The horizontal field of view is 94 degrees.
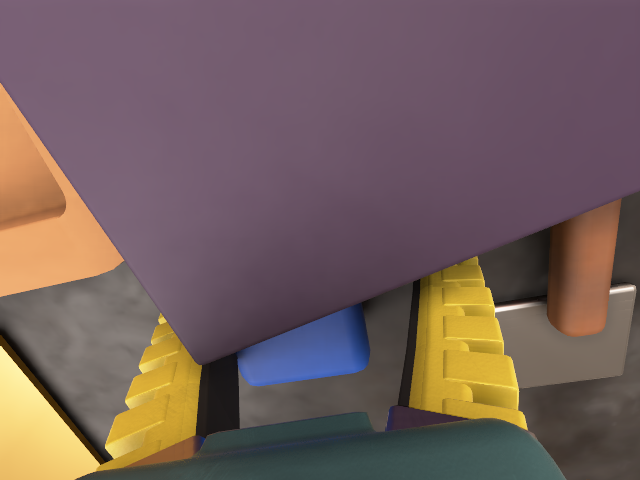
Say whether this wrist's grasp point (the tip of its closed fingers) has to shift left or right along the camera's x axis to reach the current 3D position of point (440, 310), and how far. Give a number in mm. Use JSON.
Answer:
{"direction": "right", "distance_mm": 33}

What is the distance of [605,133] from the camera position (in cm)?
6.4

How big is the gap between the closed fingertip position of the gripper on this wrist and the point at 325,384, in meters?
0.074

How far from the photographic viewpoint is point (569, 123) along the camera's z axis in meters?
0.063

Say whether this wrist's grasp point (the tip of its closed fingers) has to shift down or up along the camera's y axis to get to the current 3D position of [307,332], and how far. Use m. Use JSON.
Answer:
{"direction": "down", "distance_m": 0.018}

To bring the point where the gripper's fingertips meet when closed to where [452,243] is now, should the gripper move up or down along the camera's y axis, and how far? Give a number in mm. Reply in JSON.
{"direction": "up", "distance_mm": 17}

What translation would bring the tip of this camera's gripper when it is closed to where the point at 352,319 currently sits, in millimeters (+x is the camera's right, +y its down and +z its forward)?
(13, 12, -27)

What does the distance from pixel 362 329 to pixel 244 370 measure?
5.2 cm

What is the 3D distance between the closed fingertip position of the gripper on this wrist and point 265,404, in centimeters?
9.7

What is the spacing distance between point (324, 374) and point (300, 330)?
0.025 m

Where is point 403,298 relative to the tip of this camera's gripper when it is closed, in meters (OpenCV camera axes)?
(0.042, 0.011, 0.008)

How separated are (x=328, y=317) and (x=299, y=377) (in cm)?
3.4

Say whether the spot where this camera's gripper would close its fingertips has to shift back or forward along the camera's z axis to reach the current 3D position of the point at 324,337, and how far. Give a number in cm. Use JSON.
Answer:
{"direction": "back", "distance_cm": 2.5}

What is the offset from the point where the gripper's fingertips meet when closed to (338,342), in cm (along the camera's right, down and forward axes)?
(0.8, 2.2, -2.4)

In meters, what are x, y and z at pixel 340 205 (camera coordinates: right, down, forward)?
(0.004, -0.007, 0.064)

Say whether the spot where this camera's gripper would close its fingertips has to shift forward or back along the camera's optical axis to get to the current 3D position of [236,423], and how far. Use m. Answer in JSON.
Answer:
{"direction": "back", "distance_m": 0.049}

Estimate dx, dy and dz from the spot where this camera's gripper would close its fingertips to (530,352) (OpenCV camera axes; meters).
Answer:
(0.107, 0.039, 0.010)

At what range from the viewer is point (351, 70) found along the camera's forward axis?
0.182ft

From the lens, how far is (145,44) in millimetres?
51

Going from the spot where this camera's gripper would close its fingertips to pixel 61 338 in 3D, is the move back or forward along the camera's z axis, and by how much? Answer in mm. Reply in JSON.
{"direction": "forward", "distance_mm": 24}
